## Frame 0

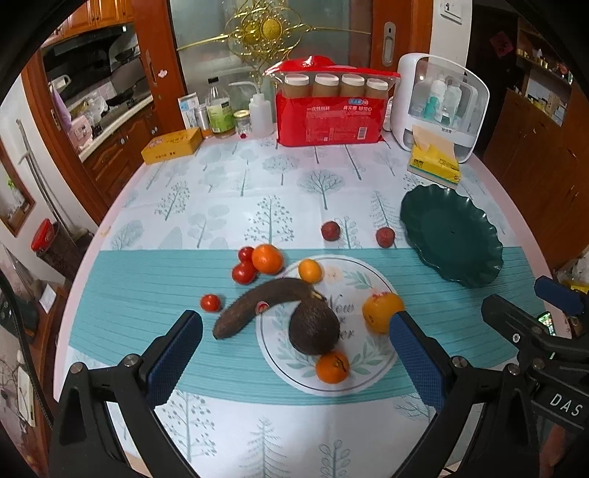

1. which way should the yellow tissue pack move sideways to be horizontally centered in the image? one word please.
left
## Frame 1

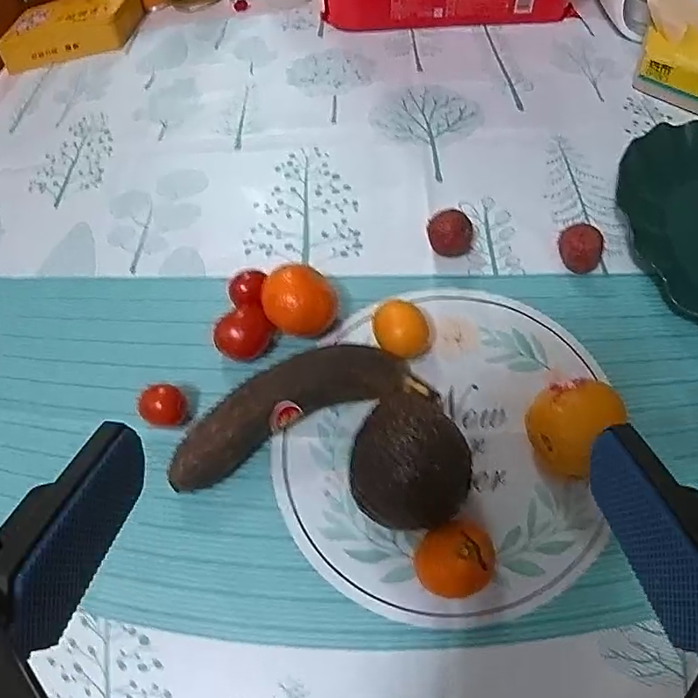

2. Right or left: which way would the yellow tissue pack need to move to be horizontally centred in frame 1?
left
